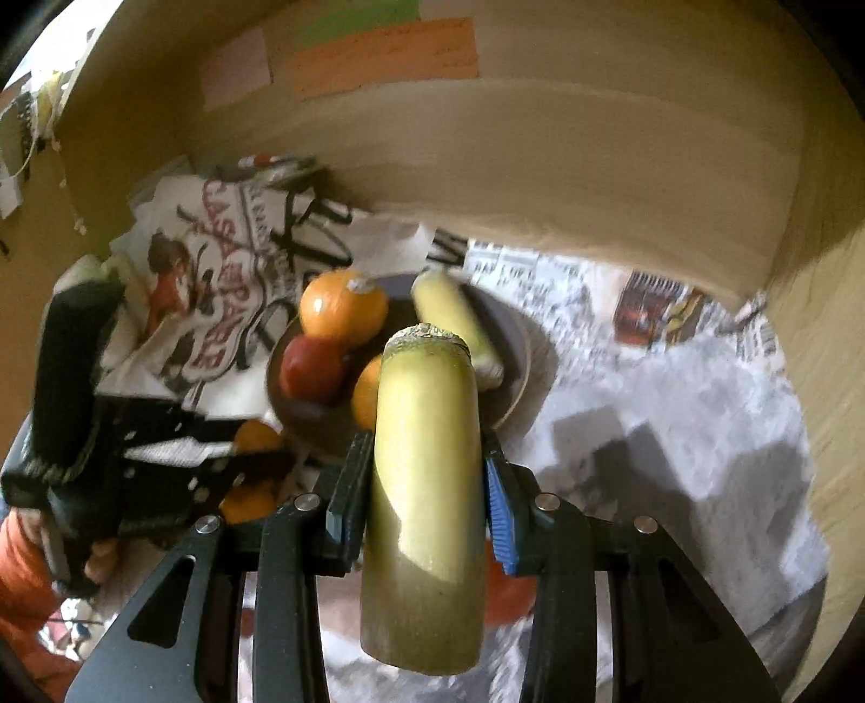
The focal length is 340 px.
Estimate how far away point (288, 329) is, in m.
0.266
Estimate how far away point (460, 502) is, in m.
0.089
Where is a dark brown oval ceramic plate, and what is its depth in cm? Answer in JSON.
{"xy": [328, 428], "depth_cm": 20.7}
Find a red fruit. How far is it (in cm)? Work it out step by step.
Location: (313, 367)
Opposite edges: (307, 400), (318, 338)
Apparent span = √((318 − 307)² + (400 − 338)²) = 63 px
True span ≈ 4.1 cm
Distance = focal length × true span ÷ apparent span = 340 × 4.1 ÷ 63 = 22.1 cm
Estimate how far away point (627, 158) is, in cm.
20.6
